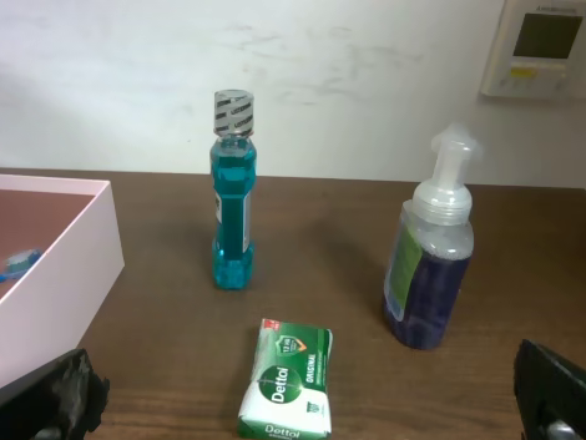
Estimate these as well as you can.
Compute the x-y correction (end-effector frame, no approach) needed to point the gripper at the green soap pack at (284, 411). Move the gripper 3 millimeters to the left and 133 millimeters down.
how far is the bottle at (434, 244) away from the gripper tips About 227 millimeters from the bottle at (434, 244).
Determine if the end effector, advanced 53 millimeters along its pointing direction, would still be short of the green soap pack at (284, 411). Answer yes or no. Yes
